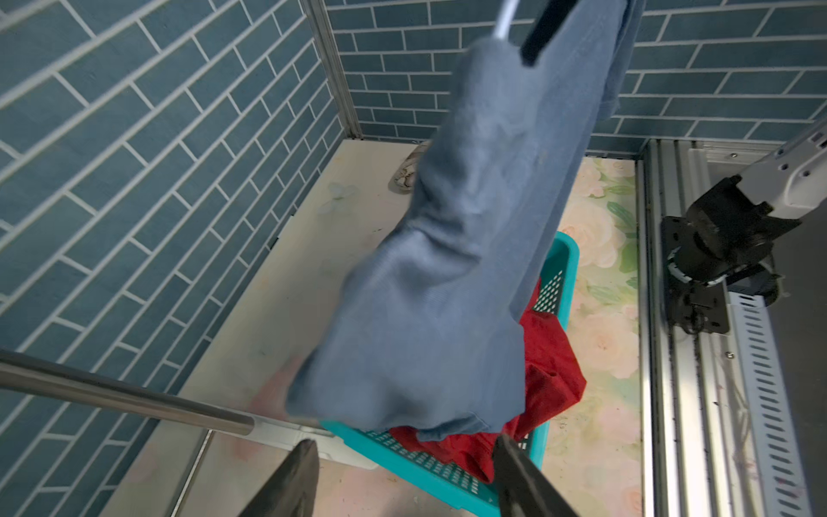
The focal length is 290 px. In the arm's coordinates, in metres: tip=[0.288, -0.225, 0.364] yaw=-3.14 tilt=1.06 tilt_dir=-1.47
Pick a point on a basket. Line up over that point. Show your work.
Basket: pixel (446, 481)
Spot straight below the gripper: (447, 469)
Error right in the image ≈ 0.000 m
Error up in the image ≈ -0.010 m
Image right, in the arm's axes = (cos(yaw), sin(yaw)) = (cos(-3.14), sin(-3.14)) = (-1.000, -0.002)
Image up, in the arm's axes = (-sin(yaw), cos(yaw)) = (0.002, -1.000)
Move = error right · image right + error up · image up = 0.000 · (-1.000, -0.002) + (-0.010) · (0.002, -1.000) = (0.000, 0.010) m
Target = tip + move = (0.288, -0.225) + (0.000, 0.010) = (0.288, -0.215) m
Distance to move = √(0.000² + 0.010²) = 0.010 m
Lined up before the move (within 0.02 m)? 0.010 < 0.02, so yes
